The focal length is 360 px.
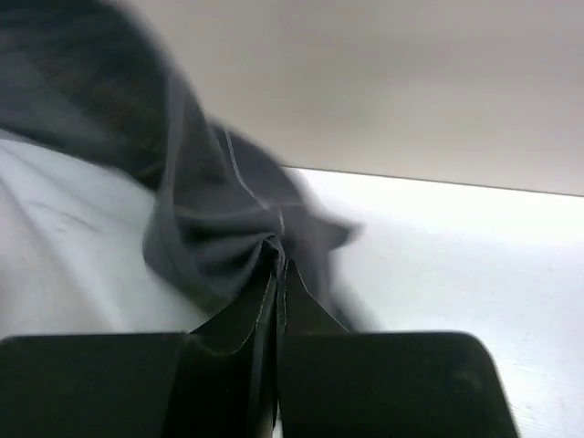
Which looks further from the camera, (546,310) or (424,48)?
(546,310)

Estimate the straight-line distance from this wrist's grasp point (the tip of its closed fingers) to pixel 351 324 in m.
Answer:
0.428

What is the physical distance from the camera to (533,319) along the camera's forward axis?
1.702ft

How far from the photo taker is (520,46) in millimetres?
405

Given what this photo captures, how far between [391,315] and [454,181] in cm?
26.8

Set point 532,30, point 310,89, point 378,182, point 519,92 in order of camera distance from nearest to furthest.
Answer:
point 532,30 < point 519,92 < point 310,89 < point 378,182

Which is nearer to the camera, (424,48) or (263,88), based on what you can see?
(424,48)

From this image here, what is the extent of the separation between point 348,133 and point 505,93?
8.97 inches

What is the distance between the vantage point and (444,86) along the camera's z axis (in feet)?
1.550

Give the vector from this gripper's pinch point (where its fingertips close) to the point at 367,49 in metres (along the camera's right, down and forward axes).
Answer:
(0.102, -0.238, 0.304)

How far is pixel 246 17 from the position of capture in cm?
45.5

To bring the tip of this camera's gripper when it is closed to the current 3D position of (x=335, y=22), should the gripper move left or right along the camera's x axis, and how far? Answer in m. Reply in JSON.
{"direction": "right", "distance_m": 0.059}

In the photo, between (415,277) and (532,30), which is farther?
(415,277)

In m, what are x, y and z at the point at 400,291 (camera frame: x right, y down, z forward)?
(0.170, 0.109, 0.560)

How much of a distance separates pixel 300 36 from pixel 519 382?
54.5cm

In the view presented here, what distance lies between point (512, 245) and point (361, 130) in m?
0.310

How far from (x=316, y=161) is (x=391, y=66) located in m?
0.243

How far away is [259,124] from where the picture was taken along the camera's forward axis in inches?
24.54

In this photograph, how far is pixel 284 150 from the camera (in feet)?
2.198

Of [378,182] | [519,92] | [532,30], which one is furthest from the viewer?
[378,182]

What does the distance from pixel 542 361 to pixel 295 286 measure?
0.542 meters

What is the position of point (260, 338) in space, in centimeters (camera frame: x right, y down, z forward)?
(-0.6, 2.4, 7.5)

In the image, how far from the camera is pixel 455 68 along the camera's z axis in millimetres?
447

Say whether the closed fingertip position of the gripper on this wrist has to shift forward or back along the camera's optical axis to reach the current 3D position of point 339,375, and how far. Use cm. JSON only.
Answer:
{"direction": "back", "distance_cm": 11.8}

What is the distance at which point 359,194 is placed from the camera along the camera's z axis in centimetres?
66.8

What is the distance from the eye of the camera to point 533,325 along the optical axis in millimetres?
514

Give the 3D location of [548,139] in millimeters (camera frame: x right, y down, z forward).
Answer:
(369, -119, 506)
